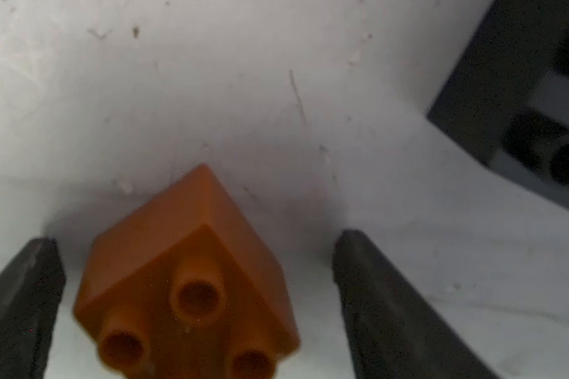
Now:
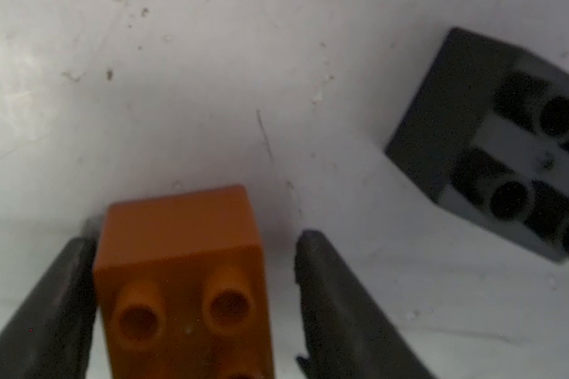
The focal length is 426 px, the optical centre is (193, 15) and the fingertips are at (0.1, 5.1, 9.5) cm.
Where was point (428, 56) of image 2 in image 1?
[477, 13]
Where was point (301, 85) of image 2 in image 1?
[338, 44]
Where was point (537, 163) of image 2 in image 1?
out of view
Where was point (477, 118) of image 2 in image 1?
[534, 77]
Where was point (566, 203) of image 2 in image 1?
out of view
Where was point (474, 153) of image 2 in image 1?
[530, 114]
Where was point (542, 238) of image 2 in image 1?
out of view
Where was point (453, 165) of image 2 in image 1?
[506, 127]
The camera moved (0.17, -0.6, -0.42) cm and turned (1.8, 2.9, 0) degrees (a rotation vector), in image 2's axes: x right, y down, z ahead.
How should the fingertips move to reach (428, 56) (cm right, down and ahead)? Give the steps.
Match in image 1: (477, 13)
Lens distortion: small, but non-square pixels can throw off triangulation
Depth by eye: about 9.5 cm
Right of the camera = (x - centre x) * depth / focal length = (428 - 193) * 9.5 / 426 = 5.2 cm
Down from the camera = (y - centre y) * depth / focal length = (56 - 15) * 9.5 / 426 = 0.9 cm
Offset = (right, down, depth) - fingertips = (5.2, 0.9, 9.5) - (0.1, 5.1, 9.5) = (5.1, -4.2, 0.0) cm
Between the fingers? no
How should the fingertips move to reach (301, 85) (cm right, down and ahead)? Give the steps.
Match in image 1: (338, 44)
Lens distortion: small, but non-square pixels can throw off triangulation
Depth by eye: about 9.5 cm
Right of the camera: about 2.4 cm
Down from the camera: about 1.4 cm
Offset = (right, down, depth) - fingertips = (2.4, 1.4, 9.5) - (0.1, 5.1, 9.5) = (2.3, -3.7, 0.0) cm
Between the fingers? no
